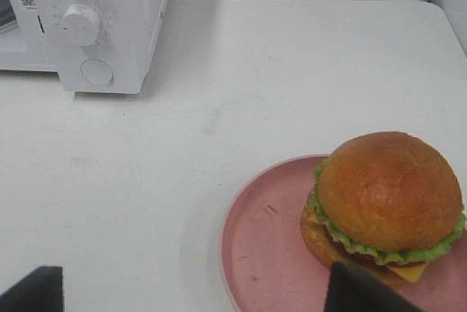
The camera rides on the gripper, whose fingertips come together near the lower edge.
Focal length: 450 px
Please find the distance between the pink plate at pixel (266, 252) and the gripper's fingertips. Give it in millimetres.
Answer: 290 mm
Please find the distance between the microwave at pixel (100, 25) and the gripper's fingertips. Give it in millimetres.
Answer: 388 mm
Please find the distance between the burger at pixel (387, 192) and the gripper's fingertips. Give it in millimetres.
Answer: 239 mm
